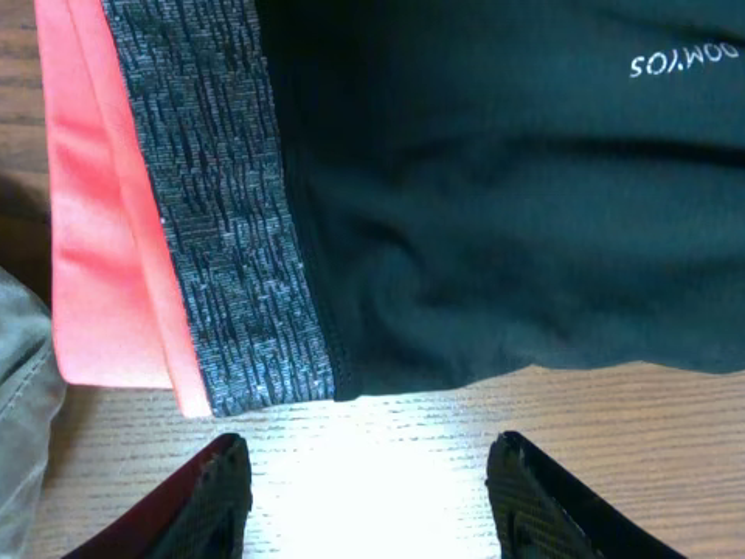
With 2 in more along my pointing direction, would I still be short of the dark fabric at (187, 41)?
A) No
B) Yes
B)
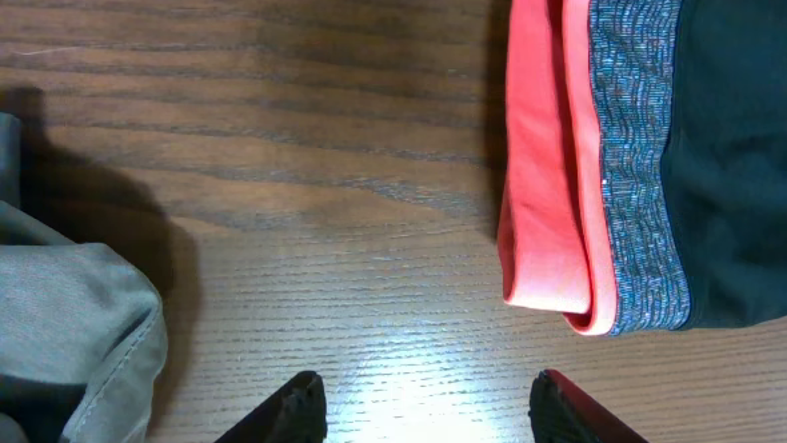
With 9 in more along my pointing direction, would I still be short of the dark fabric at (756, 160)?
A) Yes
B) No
B)
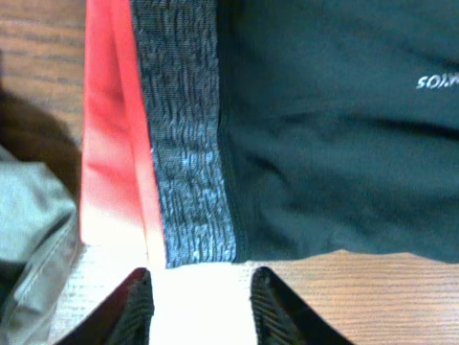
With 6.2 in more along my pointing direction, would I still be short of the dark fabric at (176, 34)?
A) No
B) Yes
A)
